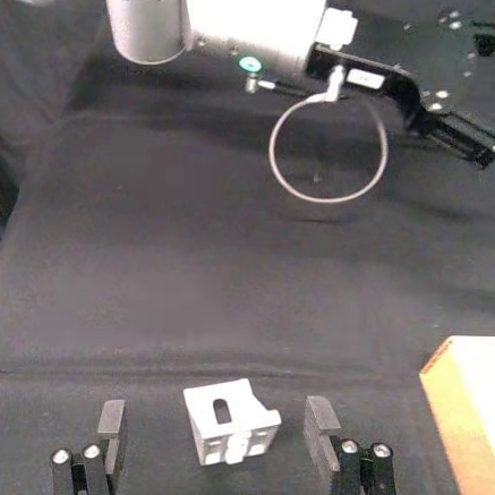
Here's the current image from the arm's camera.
Please work out how wide the angle iron is. In millimetres, please. Leave out the unit.
39
What's the z-distance of the angle iron from the camera? In millimetres, please. Leave out the unit.
197
